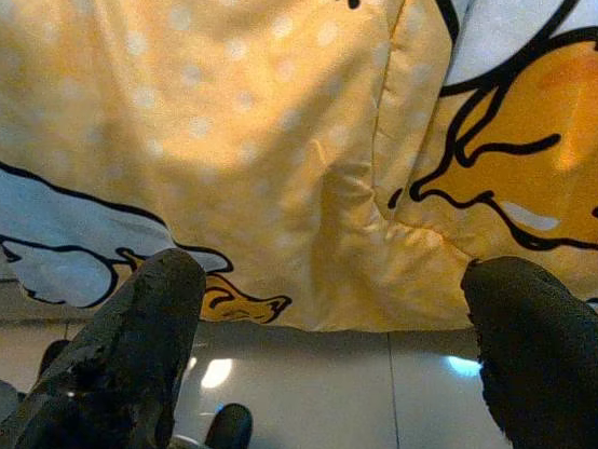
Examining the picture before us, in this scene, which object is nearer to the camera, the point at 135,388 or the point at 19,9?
the point at 135,388

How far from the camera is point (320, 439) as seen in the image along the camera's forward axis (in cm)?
65.7

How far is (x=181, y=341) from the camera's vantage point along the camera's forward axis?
3.12 inches

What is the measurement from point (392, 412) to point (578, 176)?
20.62 inches

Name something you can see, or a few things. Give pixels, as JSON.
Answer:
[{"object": "hem", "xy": [388, 322]}]

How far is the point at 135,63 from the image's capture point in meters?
0.220

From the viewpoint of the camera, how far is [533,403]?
0.074 metres

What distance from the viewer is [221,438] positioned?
0.631 meters

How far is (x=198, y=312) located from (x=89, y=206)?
23.2cm

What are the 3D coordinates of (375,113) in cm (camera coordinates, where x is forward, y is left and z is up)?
(22.9, -4.0, 5.8)

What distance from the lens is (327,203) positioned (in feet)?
0.917

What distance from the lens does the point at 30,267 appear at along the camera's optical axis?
0.351 m

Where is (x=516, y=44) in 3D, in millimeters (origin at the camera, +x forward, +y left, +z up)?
(220, -110, 91)

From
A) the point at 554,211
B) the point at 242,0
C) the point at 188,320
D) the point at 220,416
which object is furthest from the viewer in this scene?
the point at 220,416

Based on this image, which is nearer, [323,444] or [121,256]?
[121,256]

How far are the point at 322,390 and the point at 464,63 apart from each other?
57.2 centimetres

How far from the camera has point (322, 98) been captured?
0.221 m

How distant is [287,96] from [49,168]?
0.509ft
